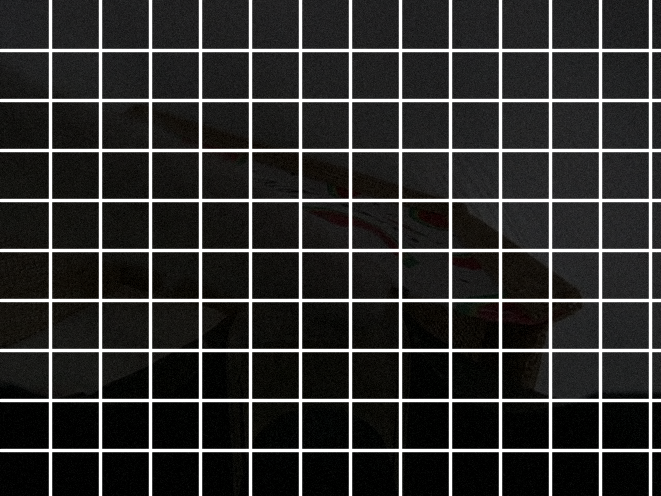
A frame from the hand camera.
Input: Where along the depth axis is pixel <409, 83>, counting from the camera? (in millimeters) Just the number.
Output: 241
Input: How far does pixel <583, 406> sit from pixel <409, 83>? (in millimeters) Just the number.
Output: 234
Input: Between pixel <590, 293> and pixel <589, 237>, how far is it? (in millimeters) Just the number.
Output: 36
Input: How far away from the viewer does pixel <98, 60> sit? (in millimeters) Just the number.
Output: 260
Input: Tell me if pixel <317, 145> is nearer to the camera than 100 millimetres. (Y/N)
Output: N.
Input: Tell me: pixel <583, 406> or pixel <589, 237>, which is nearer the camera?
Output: pixel <583, 406>
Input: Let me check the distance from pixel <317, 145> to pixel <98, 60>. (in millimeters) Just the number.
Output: 154
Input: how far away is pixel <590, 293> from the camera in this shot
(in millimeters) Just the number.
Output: 248
